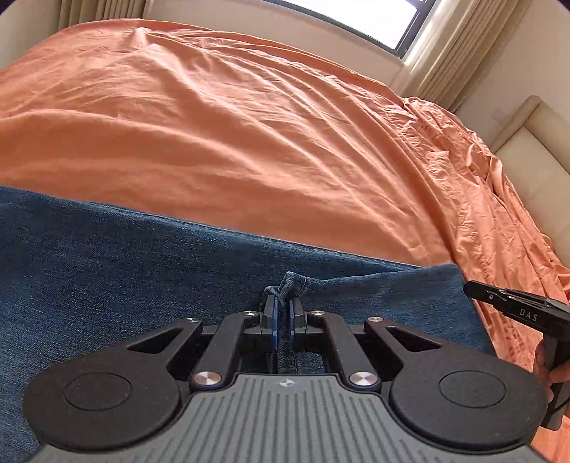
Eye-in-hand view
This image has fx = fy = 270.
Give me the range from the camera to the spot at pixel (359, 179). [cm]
I'd say 32.0 cm.
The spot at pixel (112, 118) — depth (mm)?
Estimated at 206 mm.
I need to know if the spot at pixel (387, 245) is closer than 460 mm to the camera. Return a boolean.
true
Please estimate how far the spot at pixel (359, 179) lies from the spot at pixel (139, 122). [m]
About 0.266 m.
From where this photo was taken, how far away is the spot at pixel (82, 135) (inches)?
I'd estimate 7.4 in.
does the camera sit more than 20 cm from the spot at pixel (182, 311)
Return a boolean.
false
